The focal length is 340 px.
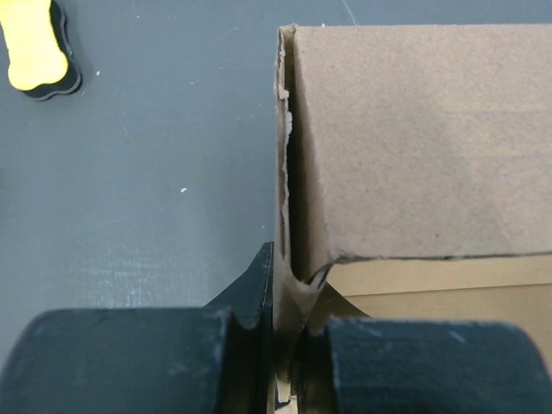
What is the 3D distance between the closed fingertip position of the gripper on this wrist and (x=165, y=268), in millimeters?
108

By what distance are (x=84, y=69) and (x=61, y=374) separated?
26.6 centimetres

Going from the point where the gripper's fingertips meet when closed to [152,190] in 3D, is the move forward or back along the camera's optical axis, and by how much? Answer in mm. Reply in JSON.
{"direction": "forward", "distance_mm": 80}

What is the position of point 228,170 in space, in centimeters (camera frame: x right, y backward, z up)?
(-3.6, -23.3, 2.6)

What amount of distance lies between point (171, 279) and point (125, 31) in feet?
0.60

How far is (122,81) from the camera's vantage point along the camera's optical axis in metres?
0.24

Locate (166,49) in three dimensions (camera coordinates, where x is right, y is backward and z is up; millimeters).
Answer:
(-83, -243, 115)

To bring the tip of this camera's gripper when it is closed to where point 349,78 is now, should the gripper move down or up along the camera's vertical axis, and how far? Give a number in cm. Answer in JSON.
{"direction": "up", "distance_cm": 4.5}

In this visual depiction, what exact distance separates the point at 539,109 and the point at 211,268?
19.4 cm

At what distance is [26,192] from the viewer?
22.5cm

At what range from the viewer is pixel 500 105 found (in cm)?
6.5

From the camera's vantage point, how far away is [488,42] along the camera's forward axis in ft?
0.24

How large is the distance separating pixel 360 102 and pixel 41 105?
0.25 m

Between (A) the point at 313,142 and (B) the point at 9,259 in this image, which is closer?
(A) the point at 313,142

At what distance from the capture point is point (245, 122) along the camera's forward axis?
0.781 feet

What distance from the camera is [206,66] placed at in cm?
24.3

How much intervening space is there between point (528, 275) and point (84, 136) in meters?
0.30

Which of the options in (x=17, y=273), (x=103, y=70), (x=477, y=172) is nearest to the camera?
(x=477, y=172)

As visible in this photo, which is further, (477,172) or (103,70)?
(103,70)

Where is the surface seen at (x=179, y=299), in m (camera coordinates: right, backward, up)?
(-0.066, -0.219, -0.060)

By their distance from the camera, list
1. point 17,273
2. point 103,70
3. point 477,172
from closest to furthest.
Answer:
point 477,172 < point 17,273 < point 103,70

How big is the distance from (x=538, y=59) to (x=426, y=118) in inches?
1.27

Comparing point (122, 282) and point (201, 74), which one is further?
point (201, 74)

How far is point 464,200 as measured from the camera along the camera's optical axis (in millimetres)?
55

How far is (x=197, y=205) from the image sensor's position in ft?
0.75

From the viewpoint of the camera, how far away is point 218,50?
0.803 feet

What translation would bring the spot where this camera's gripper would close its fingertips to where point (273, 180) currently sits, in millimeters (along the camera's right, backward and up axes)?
(-5, -84, 38)
